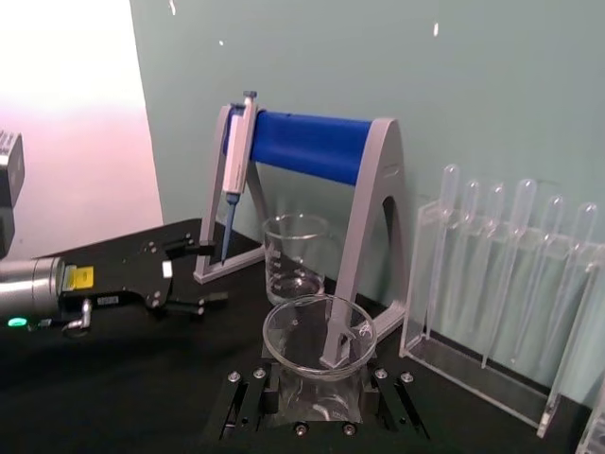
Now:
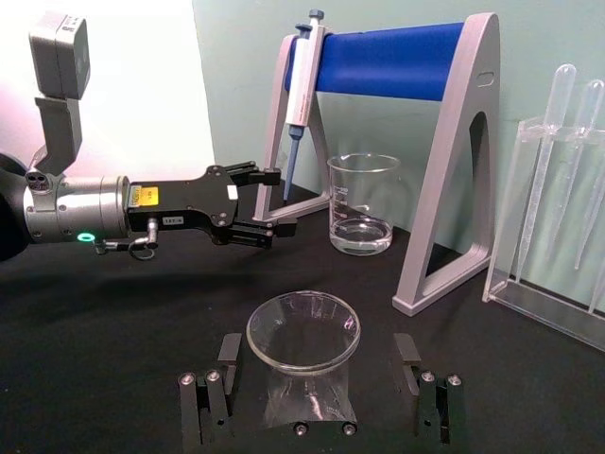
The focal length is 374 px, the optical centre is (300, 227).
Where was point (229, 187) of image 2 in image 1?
[164, 264]
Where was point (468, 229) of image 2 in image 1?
[391, 285]
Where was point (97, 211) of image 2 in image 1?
[30, 298]
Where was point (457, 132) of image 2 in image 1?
[368, 216]
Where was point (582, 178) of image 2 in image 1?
[474, 250]
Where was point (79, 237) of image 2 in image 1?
[10, 323]
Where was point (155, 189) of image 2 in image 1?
[90, 269]
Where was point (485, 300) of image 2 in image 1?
[401, 355]
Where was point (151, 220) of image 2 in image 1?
[86, 302]
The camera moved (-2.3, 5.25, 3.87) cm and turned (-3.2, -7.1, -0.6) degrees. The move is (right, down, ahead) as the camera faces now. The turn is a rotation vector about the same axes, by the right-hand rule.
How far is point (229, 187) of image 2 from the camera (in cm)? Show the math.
In image 1: (164, 264)
Lens distortion: small
Without the rotation = (164, 264) rotated by (3.2, 7.1, 0.6) degrees = (215, 241)
Disparity in y = 241 − 187 = 54 px
Pixels from centre = 241 − 227 = 14 px
Depth = (focal length × move down − pixels from centre × move ahead) ÷ disparity = (374 × 5.25 − 14 × 3.87) ÷ 54 = (1963.5 − 54.18) ÷ 54 = 1909.32 ÷ 54 = 35.4 cm
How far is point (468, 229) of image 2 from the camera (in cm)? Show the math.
In image 1: (391, 285)
Lens distortion: small
Without the rotation = (391, 285) rotated by (3.2, 7.1, 0.6) degrees = (440, 267)
Disparity in y = 267 − 229 = 38 px
Pixels from centre = 267 − 227 = 40 px
Depth = (focal length × move down − pixels from centre × move ahead) ÷ disparity = (374 × 5.25 − 40 × 3.87) ÷ 38 = (1963.5 − 154.8) ÷ 38 = 1808.7 ÷ 38 = 47.6 cm
